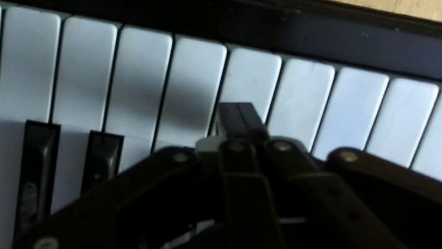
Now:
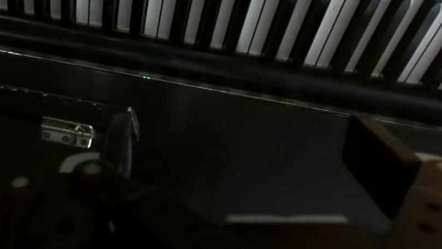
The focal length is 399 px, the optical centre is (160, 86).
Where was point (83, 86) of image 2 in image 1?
out of view
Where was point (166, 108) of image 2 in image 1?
out of view
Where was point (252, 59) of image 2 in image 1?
out of view
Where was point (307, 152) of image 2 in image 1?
out of view
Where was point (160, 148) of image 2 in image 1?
out of view
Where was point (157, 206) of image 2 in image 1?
on the gripper
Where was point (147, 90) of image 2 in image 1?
out of view
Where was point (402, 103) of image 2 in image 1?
out of view
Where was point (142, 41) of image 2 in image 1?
out of view
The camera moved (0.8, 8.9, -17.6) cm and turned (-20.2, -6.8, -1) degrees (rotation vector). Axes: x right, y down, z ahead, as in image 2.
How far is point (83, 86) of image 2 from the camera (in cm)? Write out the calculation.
In image 1: out of view, so can't triangulate
Estimated depth ≈ 34.7 cm
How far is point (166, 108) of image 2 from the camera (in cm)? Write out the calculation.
In image 1: out of view, so can't triangulate
Estimated depth ≈ 35.7 cm
